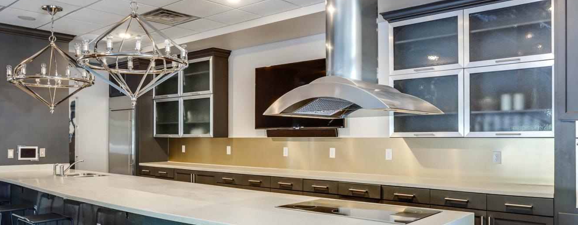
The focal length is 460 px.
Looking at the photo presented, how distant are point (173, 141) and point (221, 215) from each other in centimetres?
478

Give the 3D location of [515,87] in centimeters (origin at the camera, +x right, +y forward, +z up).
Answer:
(172, 355, 19)

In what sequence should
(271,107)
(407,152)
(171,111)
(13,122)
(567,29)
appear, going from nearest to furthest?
(271,107) → (567,29) → (407,152) → (13,122) → (171,111)

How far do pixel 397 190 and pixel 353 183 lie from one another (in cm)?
42

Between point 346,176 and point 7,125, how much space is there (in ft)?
12.8

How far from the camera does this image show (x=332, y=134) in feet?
16.0

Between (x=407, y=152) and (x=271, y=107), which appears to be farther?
(x=407, y=152)

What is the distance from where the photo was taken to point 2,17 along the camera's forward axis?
474 cm

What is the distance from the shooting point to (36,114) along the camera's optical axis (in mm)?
5411

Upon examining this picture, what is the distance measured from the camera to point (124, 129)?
6.65 meters

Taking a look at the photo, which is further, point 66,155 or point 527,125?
point 66,155

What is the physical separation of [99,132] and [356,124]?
4527 mm

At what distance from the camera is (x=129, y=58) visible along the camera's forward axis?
3411mm

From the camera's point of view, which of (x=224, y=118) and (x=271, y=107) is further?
(x=224, y=118)

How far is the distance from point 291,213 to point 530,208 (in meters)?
1.87

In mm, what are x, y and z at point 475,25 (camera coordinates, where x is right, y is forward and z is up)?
(1493, 3752, 698)

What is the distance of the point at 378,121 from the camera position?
15.1 feet

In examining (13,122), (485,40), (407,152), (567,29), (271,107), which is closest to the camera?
(271,107)

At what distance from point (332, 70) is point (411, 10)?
178 cm

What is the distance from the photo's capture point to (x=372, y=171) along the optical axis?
4.64 m

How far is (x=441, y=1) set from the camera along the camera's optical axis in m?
3.87

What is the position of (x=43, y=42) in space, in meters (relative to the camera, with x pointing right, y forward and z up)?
(-2.98, 5.49, 0.85)

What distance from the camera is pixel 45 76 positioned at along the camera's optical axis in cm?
399
